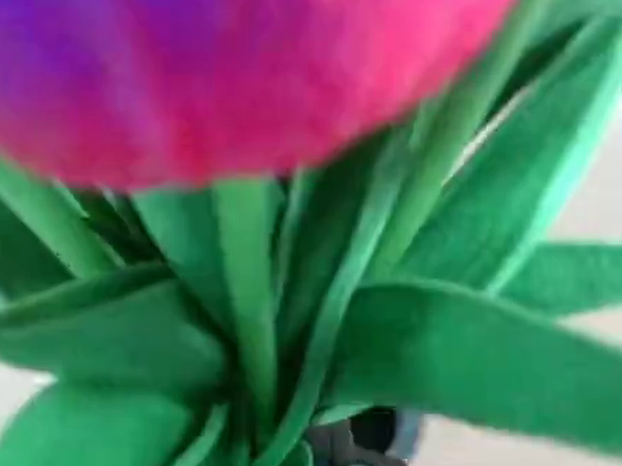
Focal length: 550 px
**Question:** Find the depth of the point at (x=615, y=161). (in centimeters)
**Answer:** Approximately 64.6 cm.

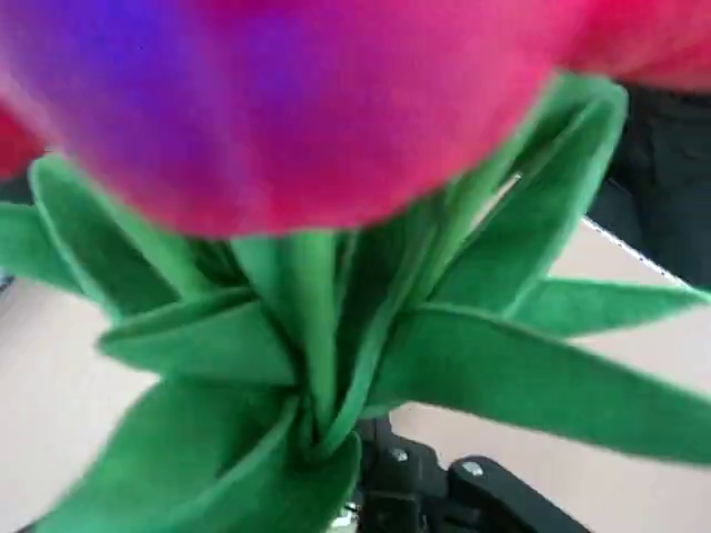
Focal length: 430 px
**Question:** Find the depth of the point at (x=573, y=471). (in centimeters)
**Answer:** Approximately 55.2 cm.

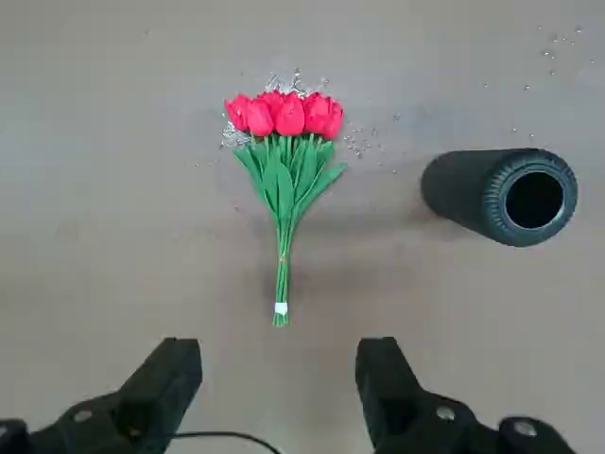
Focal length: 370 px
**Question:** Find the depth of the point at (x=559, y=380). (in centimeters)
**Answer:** Approximately 58.5 cm.

